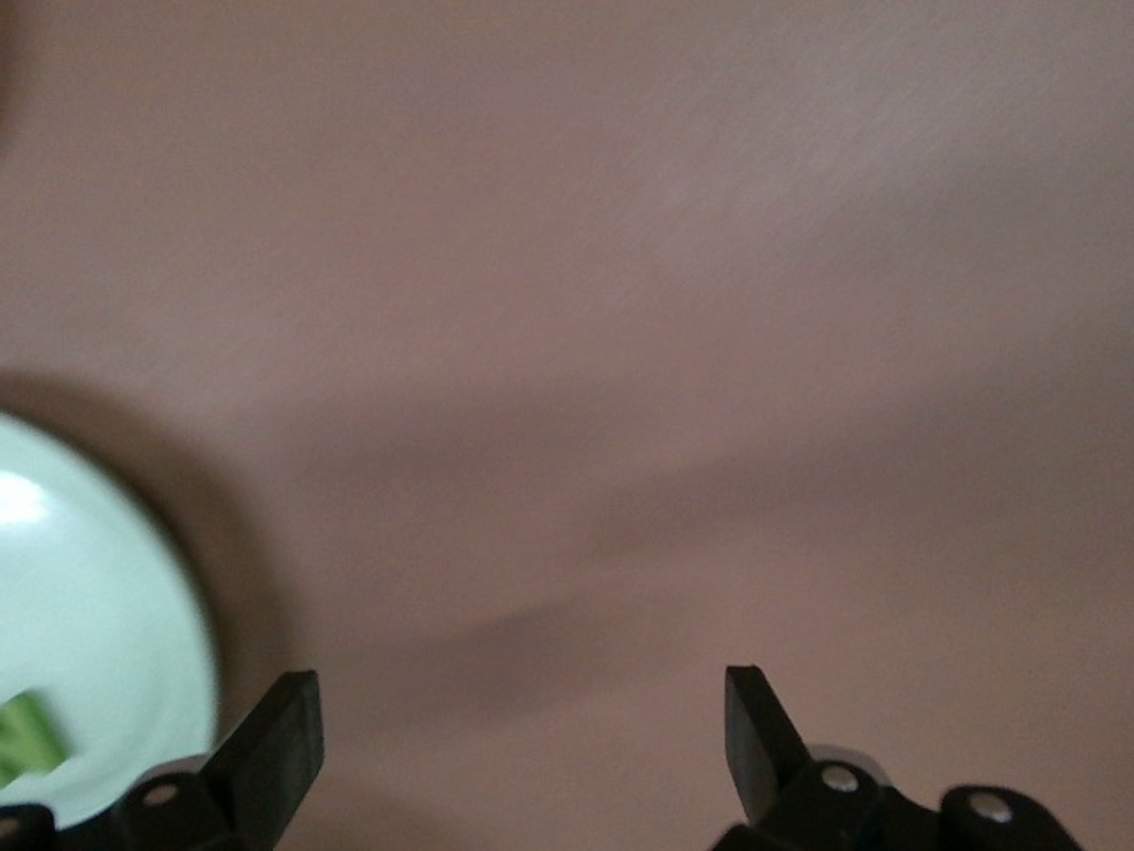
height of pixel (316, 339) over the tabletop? around 0 millimeters
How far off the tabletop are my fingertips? around 84 millimeters
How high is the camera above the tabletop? around 234 millimeters
